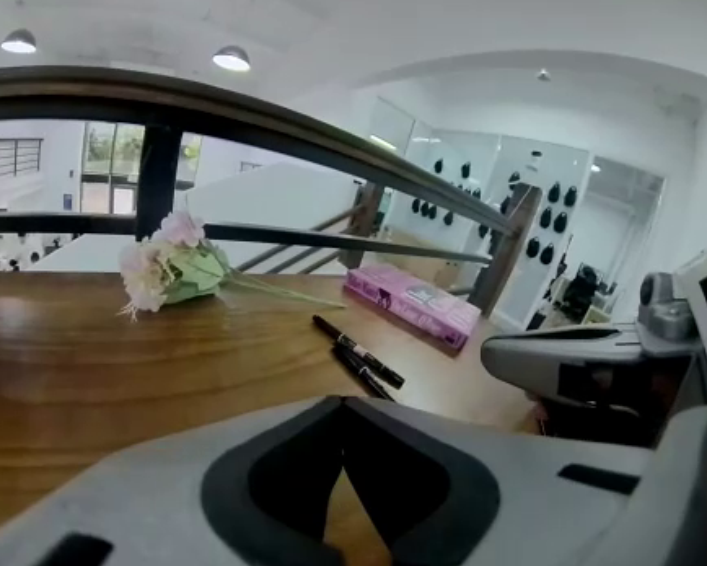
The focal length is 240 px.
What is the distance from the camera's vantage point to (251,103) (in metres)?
0.319

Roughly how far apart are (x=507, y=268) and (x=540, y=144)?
2679mm

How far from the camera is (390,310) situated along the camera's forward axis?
42.6 centimetres

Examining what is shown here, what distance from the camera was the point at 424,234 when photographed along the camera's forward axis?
3.925 meters

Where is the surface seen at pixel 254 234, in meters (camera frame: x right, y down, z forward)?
(-0.192, -0.096, 0.450)

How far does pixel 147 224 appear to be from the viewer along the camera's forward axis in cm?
31.7

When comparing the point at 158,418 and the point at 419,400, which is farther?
the point at 419,400

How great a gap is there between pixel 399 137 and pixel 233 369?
4.360 m

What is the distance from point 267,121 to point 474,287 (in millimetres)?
1316

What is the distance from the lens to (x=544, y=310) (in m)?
2.901

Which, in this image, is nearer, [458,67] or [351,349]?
[351,349]

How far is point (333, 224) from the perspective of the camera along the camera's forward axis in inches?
90.70

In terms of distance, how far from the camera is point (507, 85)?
2597mm

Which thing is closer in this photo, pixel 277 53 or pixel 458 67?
pixel 458 67

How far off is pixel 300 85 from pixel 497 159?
316.1 cm

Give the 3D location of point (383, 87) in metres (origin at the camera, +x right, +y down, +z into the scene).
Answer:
(0.472, -2.808, 2.962)

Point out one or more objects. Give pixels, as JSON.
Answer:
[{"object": "brown wooden worktop", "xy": [109, 400]}]

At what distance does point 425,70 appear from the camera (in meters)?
1.802
